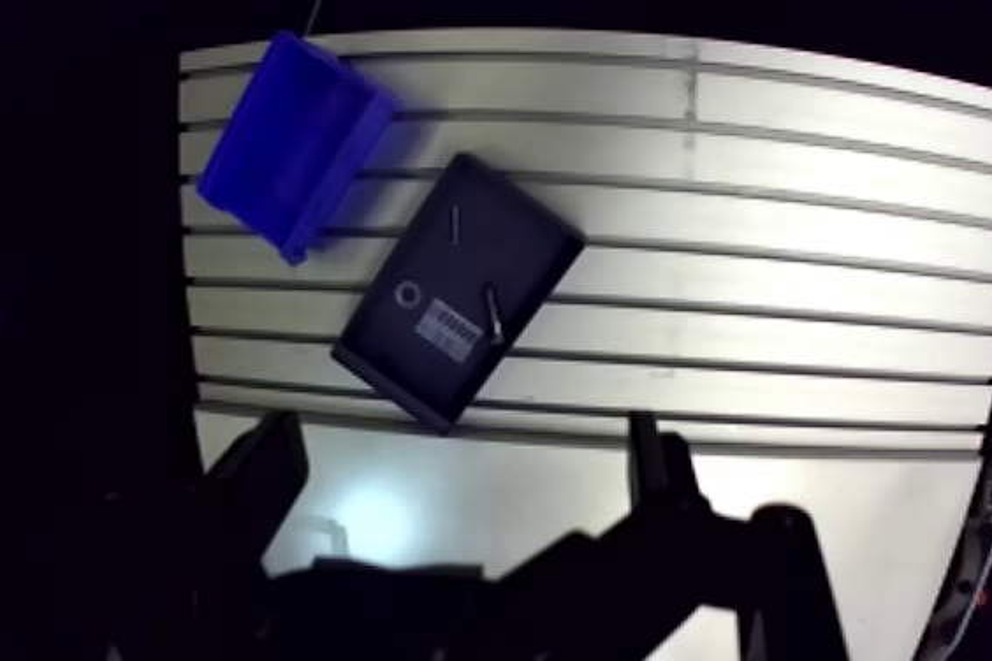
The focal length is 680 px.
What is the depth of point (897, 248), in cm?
53.7
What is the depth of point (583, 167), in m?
0.532
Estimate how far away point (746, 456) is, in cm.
58.7
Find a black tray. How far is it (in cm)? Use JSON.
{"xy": [414, 345], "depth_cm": 57.6}
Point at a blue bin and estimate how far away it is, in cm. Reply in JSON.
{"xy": [312, 115], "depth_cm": 52.3}
